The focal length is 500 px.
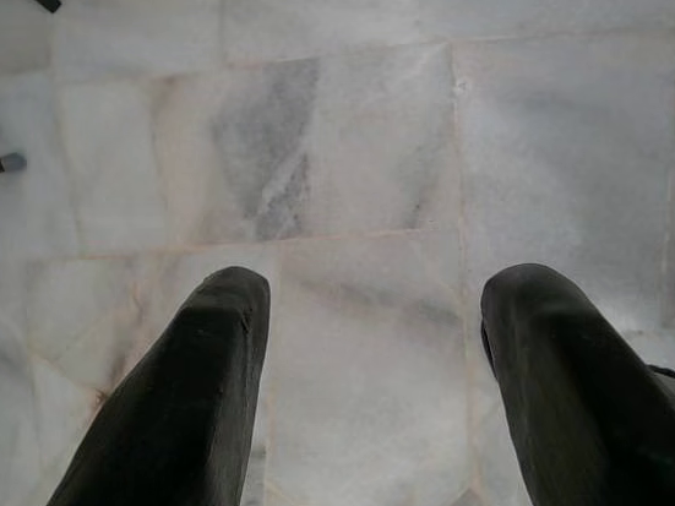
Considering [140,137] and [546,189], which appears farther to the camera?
[140,137]

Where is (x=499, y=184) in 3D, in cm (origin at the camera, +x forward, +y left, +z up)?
(64.7, -21.2, 8.9)

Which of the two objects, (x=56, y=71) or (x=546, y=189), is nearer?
(x=546, y=189)

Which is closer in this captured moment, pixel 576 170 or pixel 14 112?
pixel 576 170

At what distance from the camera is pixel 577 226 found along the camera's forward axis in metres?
0.632

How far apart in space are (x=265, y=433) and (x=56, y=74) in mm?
629

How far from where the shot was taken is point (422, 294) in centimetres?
66.7

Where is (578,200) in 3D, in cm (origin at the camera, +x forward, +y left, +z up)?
(63.1, -31.0, 6.7)

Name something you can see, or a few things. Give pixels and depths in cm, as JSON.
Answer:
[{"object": "marble floor", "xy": [353, 125], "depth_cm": 67.8}]

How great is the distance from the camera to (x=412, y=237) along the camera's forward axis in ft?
2.191

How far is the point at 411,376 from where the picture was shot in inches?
26.52

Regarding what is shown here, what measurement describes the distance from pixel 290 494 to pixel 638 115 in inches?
27.30

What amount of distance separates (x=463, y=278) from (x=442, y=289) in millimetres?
31

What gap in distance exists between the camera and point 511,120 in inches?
25.34

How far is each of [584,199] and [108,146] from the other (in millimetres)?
676

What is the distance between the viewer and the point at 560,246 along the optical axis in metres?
0.636

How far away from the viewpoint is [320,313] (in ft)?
2.271

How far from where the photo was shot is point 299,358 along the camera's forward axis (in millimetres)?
699
